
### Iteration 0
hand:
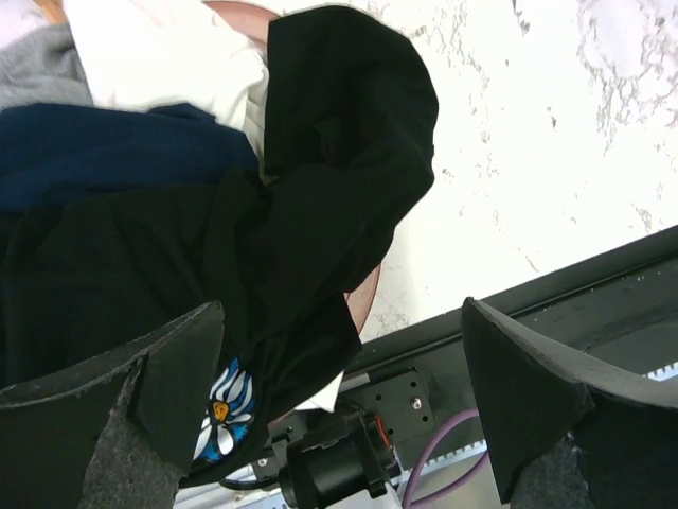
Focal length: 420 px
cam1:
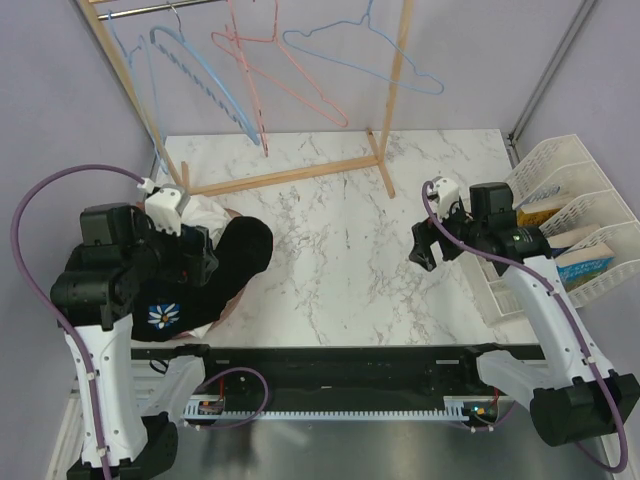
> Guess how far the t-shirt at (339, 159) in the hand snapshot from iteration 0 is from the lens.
26.9 centimeters.

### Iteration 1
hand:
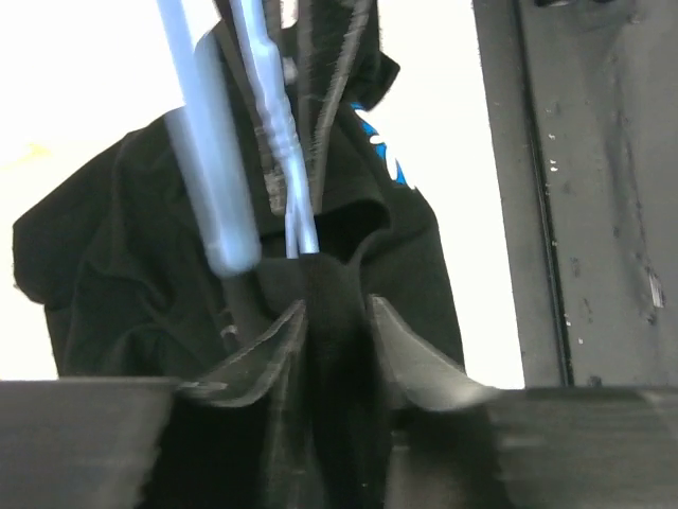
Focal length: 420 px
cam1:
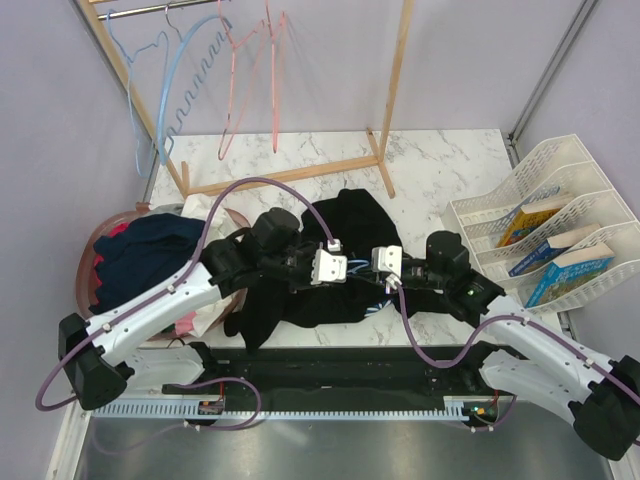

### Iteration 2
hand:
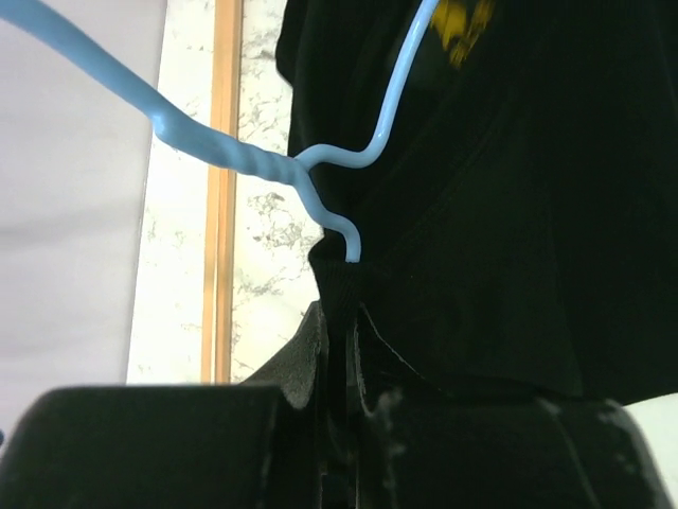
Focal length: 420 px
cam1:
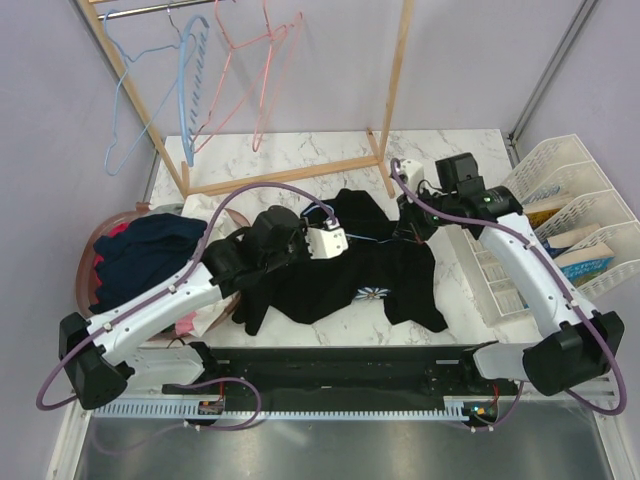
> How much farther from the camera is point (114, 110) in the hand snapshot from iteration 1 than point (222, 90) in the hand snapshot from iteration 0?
15.6 centimeters.
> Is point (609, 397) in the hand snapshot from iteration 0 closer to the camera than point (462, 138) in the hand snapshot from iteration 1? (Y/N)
Y.
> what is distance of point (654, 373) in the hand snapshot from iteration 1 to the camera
29.3 centimeters.
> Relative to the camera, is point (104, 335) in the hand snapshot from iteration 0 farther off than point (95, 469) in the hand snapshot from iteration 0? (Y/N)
Y.
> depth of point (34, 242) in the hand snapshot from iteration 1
38.1 centimeters.
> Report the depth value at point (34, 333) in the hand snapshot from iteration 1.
42.4 centimeters.
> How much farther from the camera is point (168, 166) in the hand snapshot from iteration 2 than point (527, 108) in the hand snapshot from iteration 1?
24.6 centimeters.
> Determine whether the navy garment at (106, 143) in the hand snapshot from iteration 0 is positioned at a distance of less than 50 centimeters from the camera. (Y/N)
Y.
